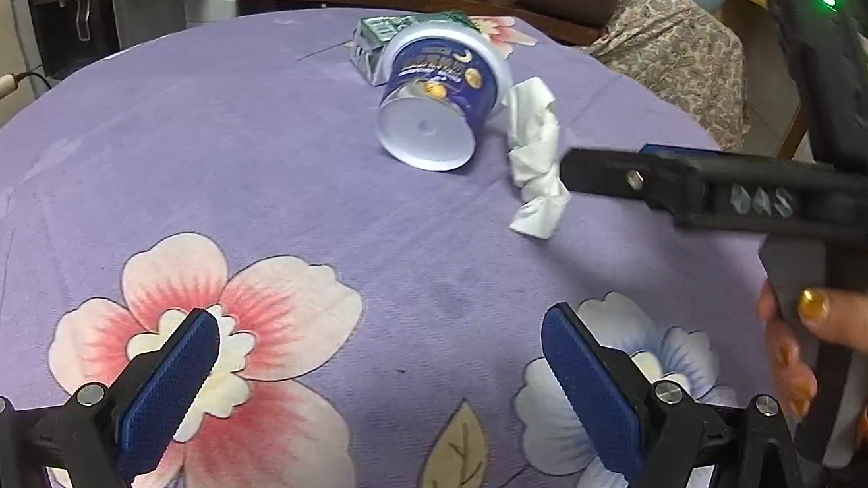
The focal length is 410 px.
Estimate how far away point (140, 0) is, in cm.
68.3
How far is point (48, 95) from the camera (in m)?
0.311
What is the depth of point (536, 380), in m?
0.158
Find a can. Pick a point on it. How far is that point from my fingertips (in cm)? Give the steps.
Where the fingertips would meet: pixel (379, 300), depth: about 13.1 cm
Can: pixel (446, 78), depth: about 22.5 cm
Forward = object depth - fingertip depth = 22.5 - 13.1 = 9.4 cm
Right of the fingertips: about 3.8 cm
Down from the fingertips: about -10.2 cm
Total distance = sqrt(forward^2 + right^2 + down^2) = sqrt(9.4^2 + 3.8^2 + (-10.2)^2) = 14.4 cm
